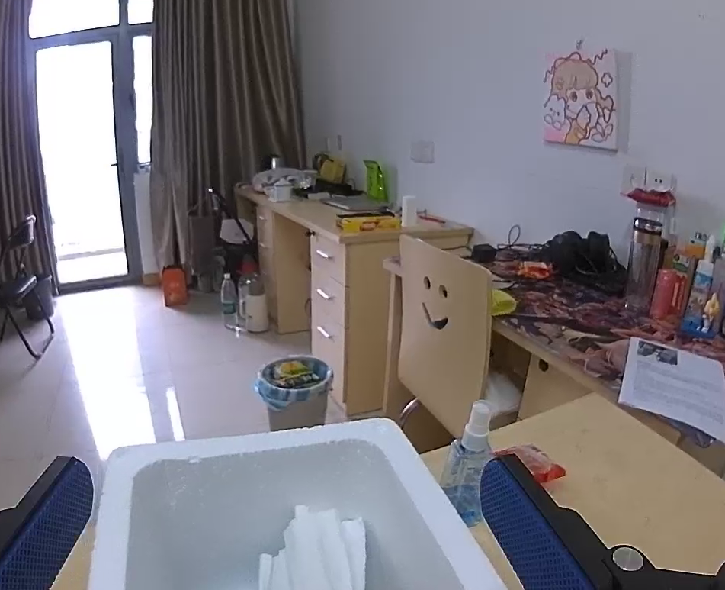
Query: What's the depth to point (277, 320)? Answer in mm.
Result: Approximately 2576 millimetres.
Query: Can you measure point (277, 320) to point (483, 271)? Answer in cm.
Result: Roughly 184.8 centimetres in a straight line.
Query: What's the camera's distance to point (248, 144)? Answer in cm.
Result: I'd estimate 330.3 centimetres.
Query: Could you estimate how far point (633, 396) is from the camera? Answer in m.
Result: Point (633, 396) sits about 0.627 metres away.
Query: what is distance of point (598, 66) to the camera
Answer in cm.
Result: The camera is 114.2 centimetres from point (598, 66).
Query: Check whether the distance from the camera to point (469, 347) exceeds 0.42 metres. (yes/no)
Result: yes
